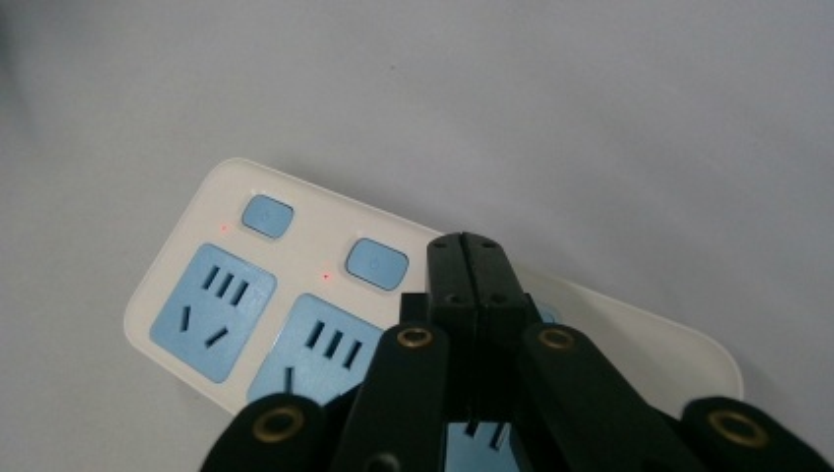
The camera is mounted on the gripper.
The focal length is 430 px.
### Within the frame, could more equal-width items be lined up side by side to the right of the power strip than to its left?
yes

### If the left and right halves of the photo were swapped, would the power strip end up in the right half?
yes

